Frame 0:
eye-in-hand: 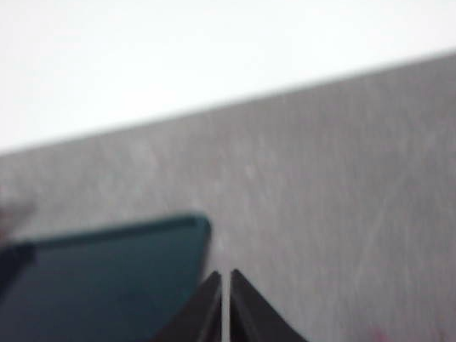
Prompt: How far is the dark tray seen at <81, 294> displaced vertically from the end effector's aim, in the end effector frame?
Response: Looking through the wrist camera, the vertical separation between the gripper's forward line and the dark tray seen at <81, 294> is 15.2 cm down.

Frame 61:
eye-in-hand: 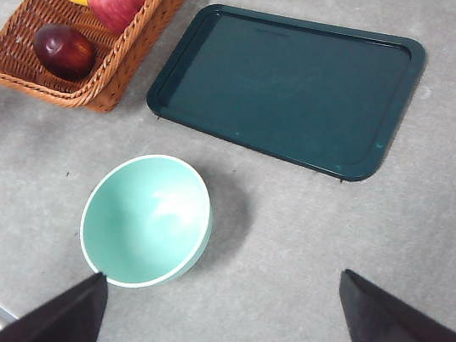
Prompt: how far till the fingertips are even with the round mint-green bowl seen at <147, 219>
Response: Depth-wise, along the approach, the round mint-green bowl seen at <147, 219> lies in front of the fingers by 24.9 cm.

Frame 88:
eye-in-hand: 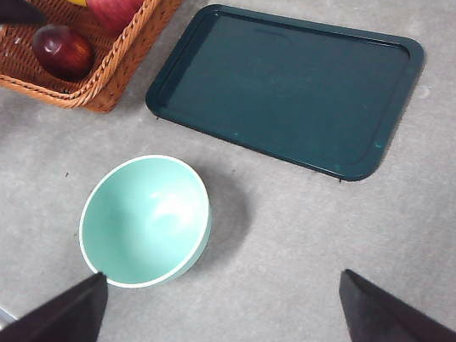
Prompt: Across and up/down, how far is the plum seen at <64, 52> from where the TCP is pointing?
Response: In the wrist camera view, aligning the jaws with the plum seen at <64, 52> takes a move of 18.6 cm to the left and 6.0 cm up.

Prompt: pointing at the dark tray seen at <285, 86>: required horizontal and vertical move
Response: Along its own axes, the gripper should go toward the dark tray seen at <285, 86> by 6.5 cm to the right and 2.8 cm up.

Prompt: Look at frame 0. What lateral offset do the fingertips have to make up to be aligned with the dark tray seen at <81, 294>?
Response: Centering the tool tip on the dark tray seen at <81, 294> calls for a sideways translation of 13.6 cm to the left.

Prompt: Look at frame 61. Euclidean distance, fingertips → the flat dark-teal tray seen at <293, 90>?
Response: Straight-line range from the fingertips to the flat dark-teal tray seen at <293, 90>: 31.9 cm.

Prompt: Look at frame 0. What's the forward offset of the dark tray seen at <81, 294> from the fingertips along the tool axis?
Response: Ignoring sideways offset, the dark tray seen at <81, 294> is ahead of the fingertips along the gripper's axis by 20.1 cm.

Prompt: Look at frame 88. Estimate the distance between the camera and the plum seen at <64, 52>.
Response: The plum seen at <64, 52> lies at roughly 44.9 cm from the camera.

